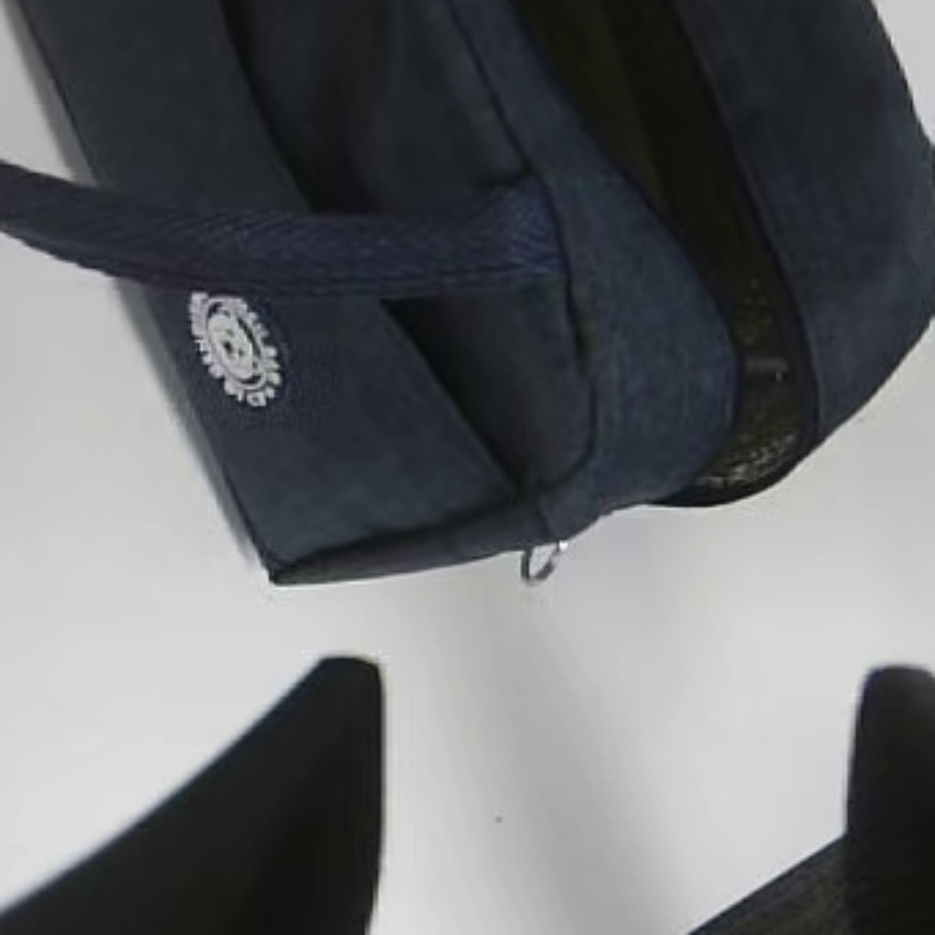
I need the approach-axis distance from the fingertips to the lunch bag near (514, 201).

14.0 cm

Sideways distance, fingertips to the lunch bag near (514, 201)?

left 1.9 cm

